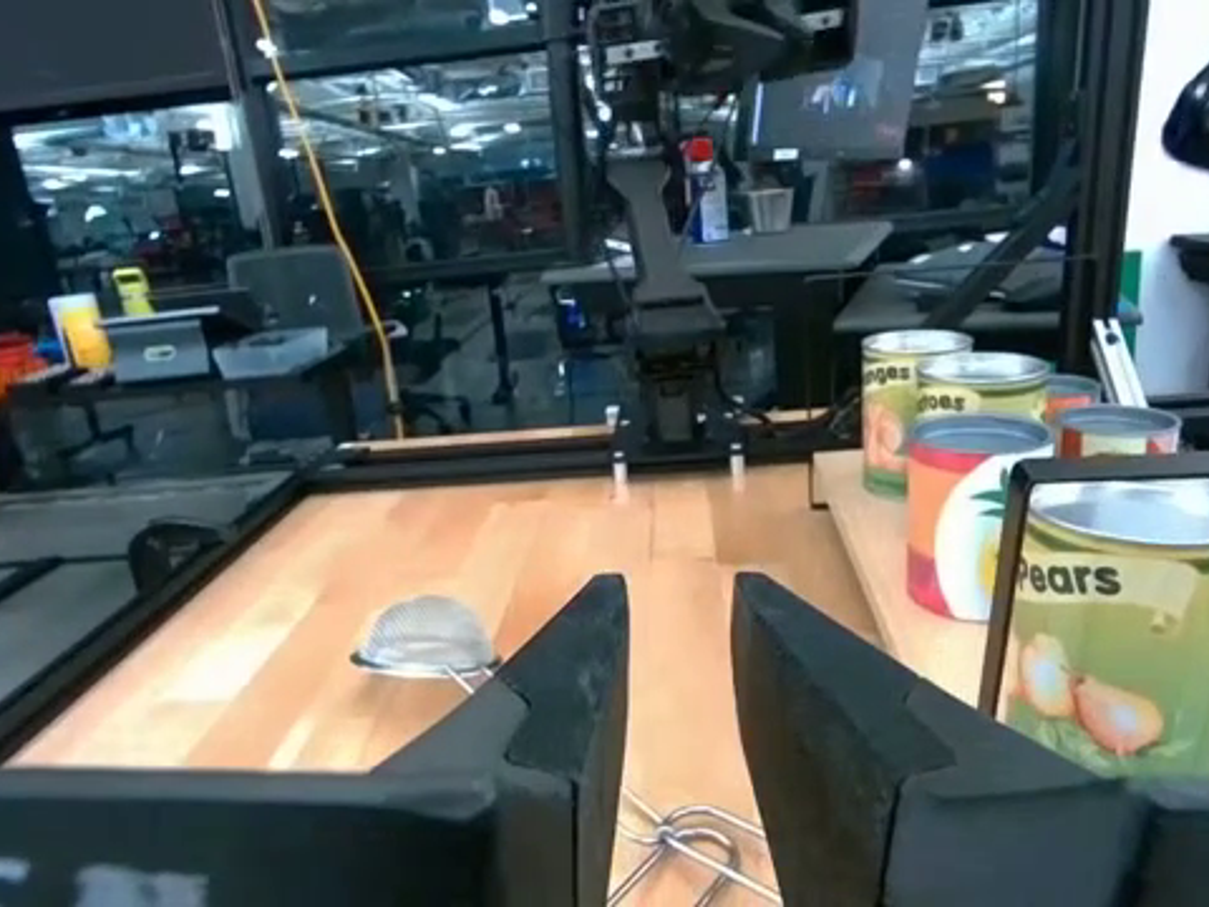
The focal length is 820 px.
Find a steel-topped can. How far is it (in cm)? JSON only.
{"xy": [970, 449], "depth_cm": 38.5}
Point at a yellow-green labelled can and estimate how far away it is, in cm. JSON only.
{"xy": [897, 351], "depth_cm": 50.8}
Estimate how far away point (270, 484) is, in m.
0.78
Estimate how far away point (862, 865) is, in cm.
6.4
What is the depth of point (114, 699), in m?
0.47
